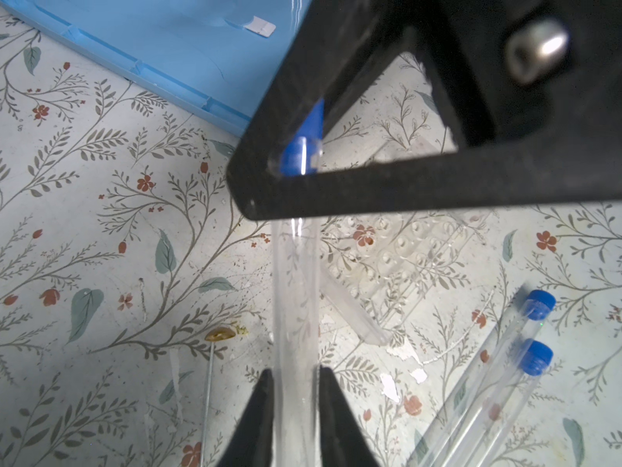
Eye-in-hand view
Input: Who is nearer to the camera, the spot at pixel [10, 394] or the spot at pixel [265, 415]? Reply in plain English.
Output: Of the two, the spot at pixel [10, 394] and the spot at pixel [265, 415], the one nearest the camera is the spot at pixel [265, 415].
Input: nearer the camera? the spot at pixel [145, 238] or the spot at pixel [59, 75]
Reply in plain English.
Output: Between the spot at pixel [145, 238] and the spot at pixel [59, 75], the lens is nearest to the spot at pixel [145, 238].
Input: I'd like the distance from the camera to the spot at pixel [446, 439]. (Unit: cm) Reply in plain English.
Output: The spot at pixel [446, 439] has a depth from the camera of 17.9 centimeters.
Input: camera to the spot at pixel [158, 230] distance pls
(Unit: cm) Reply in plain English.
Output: The spot at pixel [158, 230] has a depth from the camera of 19.3 centimeters.
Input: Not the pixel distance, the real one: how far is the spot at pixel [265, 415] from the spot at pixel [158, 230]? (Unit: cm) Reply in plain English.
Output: The distance of the spot at pixel [265, 415] from the spot at pixel [158, 230] is about 16.8 centimeters.
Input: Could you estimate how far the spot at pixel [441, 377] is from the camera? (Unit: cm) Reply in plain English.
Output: From where the picture was taken, the spot at pixel [441, 377] is about 19.1 centimeters away.
